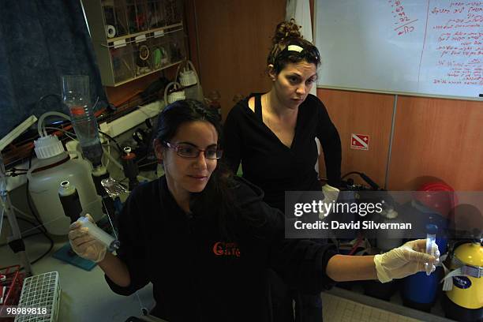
The white plastic bottle near (x=51, y=181) is at a depth of 167 centimetres.
Between the plastic syringe near (x=430, y=245) and the spot at (x=237, y=260), the one lying at greater depth is the spot at (x=237, y=260).
The estimated depth of the spot at (x=384, y=5) from the camera is 216 centimetres.
Of the pair the white plastic cap near (x=48, y=147) and the white latex glove near (x=405, y=260), the one farther out is the white plastic cap.
The depth at the spot at (x=43, y=208) is 171 centimetres.
The eyeglasses near (x=195, y=151) lie at roughly 121 centimetres from the camera.
